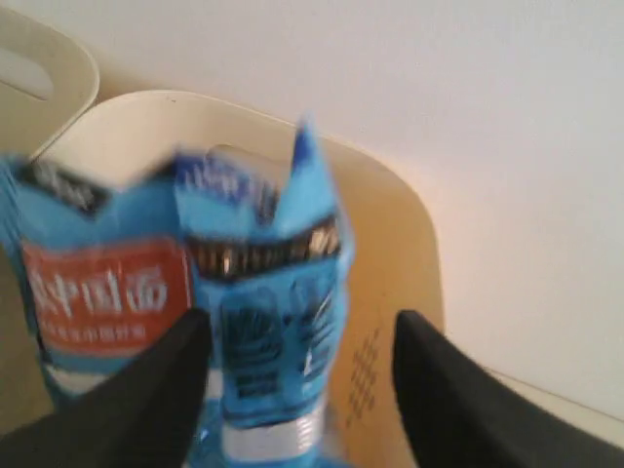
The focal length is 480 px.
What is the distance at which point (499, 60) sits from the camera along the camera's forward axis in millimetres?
208

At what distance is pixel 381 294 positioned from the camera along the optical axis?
249 mm

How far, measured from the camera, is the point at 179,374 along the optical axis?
8.6 centimetres

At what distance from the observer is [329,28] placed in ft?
0.714

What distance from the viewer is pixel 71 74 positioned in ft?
0.858

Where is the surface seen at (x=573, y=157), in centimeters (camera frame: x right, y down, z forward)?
(12.5, -2.7, 23.1)

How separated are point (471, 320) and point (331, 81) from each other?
7.99 inches

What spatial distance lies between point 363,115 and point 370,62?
0.096 ft

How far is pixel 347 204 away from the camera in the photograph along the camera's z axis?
0.270m

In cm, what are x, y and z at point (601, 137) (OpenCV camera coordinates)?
(13.2, -3.4, 22.1)

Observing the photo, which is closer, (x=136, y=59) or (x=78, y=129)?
(x=78, y=129)

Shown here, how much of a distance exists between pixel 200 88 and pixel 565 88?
0.177 metres

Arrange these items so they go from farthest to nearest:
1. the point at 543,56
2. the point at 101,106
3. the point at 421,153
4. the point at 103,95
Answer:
1. the point at 103,95
2. the point at 421,153
3. the point at 101,106
4. the point at 543,56

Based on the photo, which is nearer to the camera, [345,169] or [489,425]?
[489,425]

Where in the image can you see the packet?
[263,321]

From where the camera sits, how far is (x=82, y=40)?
0.846 ft

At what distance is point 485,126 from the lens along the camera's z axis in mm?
232

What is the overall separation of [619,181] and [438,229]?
9.4cm
